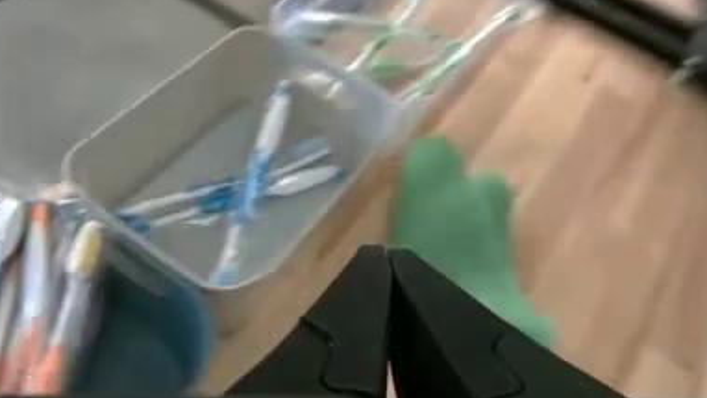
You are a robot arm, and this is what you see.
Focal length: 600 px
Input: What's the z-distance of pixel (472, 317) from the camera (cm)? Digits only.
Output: 7.8
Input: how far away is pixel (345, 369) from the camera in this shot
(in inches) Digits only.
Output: 2.5
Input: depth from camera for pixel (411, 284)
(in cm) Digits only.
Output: 8.9
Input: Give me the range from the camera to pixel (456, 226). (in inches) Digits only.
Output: 17.4
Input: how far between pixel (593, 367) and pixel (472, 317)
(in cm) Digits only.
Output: 38.8
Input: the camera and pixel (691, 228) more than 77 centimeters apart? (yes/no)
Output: no
